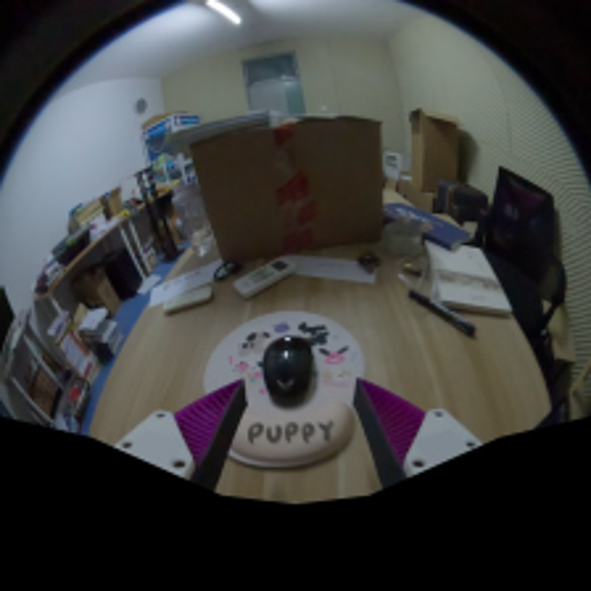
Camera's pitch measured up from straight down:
51 degrees
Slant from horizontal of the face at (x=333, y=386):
1 degree
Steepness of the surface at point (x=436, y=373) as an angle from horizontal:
0 degrees
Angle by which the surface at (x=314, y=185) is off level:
90 degrees
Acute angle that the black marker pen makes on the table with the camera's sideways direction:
55 degrees
